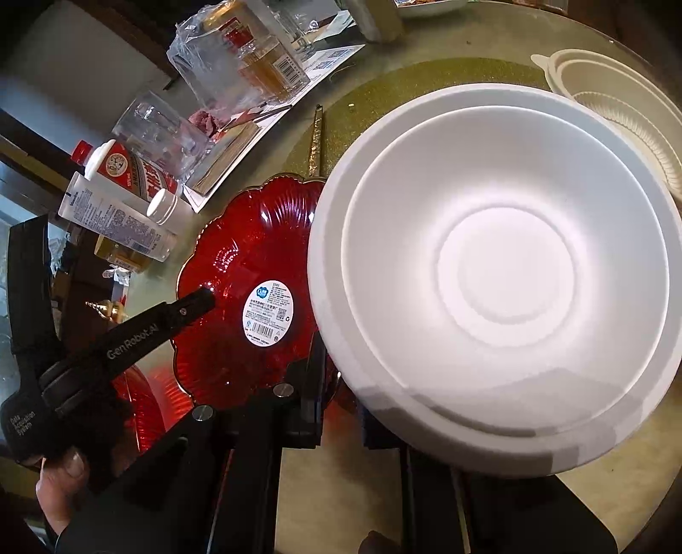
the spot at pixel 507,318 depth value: 9.4cm.
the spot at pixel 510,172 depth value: 9.7cm.
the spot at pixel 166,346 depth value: 26.3cm.
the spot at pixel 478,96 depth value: 8.3cm.
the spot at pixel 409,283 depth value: 10.7cm.
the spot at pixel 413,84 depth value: 18.8cm.
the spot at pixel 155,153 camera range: 26.1cm.
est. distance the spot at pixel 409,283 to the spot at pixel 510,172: 7.3cm.
